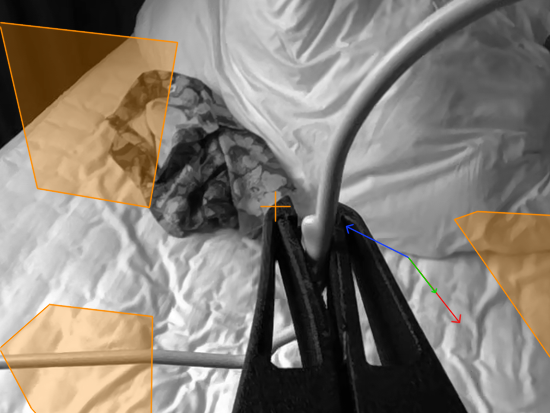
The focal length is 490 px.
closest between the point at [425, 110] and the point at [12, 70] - the point at [425, 110]
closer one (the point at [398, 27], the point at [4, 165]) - the point at [398, 27]
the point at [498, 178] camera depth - 83.5 centimetres
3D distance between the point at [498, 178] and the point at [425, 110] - 17.8 centimetres
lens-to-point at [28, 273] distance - 78.2 centimetres
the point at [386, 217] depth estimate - 85.6 centimetres
